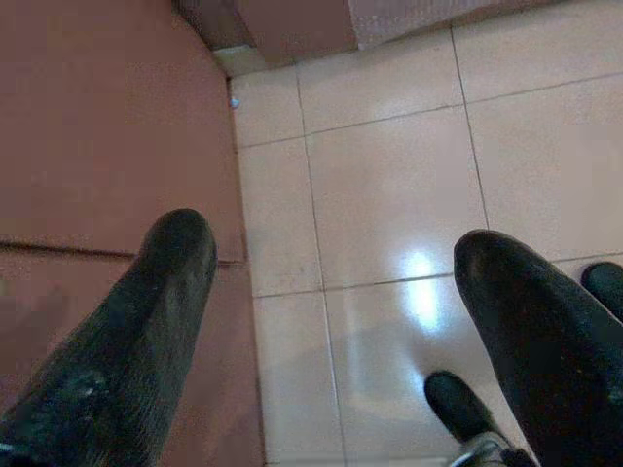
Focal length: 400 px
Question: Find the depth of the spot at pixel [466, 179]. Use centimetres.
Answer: Seen from the camera, the spot at pixel [466, 179] lies at a depth of 66.6cm.

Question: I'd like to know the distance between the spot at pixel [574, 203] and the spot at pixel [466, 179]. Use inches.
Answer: Measured point to point, the spot at pixel [574, 203] and the spot at pixel [466, 179] are 6.7in apart.

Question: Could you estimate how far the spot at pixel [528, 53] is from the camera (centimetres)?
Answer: The spot at pixel [528, 53] appears at a camera distance of 66.6cm.

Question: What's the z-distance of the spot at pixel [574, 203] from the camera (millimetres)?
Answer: Relative to the camera, the spot at pixel [574, 203] sits at a depth of 625mm.

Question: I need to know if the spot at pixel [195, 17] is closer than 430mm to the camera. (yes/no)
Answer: no

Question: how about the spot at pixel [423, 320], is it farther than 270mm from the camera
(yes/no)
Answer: yes

